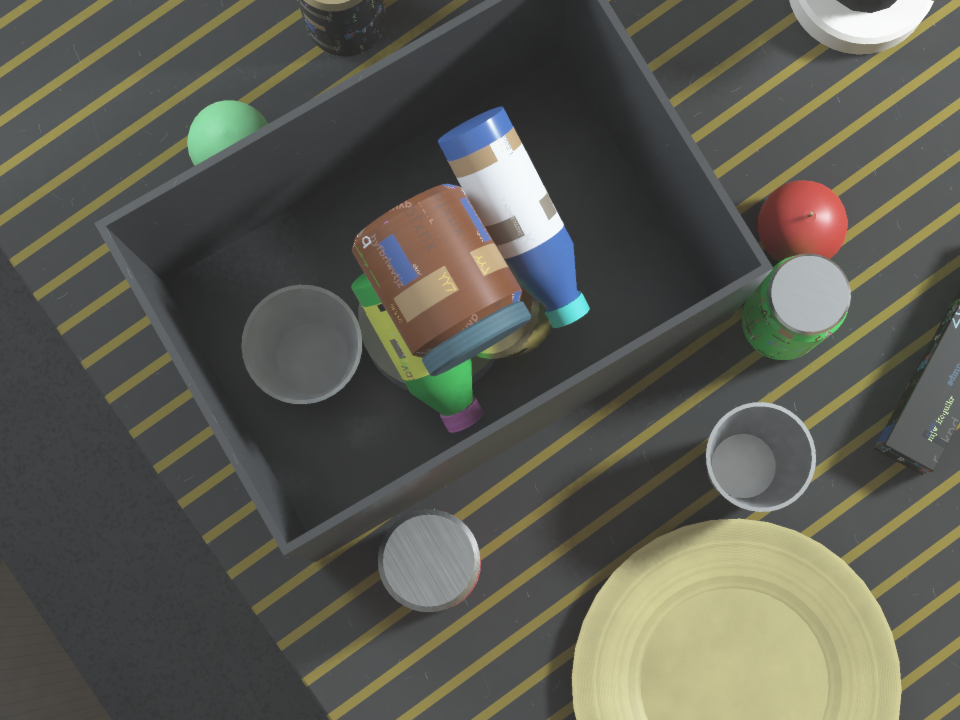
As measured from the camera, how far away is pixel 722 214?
1.236 meters

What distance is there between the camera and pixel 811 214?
136.3cm

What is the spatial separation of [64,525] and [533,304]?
937mm

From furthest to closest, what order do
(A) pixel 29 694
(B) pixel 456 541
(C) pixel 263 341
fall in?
(A) pixel 29 694 → (C) pixel 263 341 → (B) pixel 456 541

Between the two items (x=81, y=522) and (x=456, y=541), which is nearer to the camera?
(x=456, y=541)

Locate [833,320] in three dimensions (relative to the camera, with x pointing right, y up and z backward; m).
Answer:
(0.255, 0.029, -1.297)

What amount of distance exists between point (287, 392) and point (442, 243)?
239 mm

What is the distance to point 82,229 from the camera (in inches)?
56.72

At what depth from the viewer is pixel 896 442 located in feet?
4.509

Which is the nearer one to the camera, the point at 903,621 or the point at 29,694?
the point at 903,621

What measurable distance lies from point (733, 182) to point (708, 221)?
0.166 metres

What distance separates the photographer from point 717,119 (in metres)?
1.449

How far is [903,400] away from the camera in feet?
4.590

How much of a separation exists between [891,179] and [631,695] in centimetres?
46.0

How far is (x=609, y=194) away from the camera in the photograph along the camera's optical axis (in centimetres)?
143.9

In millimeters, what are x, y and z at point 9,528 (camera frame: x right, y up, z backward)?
(-537, -192, -2048)

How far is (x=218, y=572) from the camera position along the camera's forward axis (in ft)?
6.691
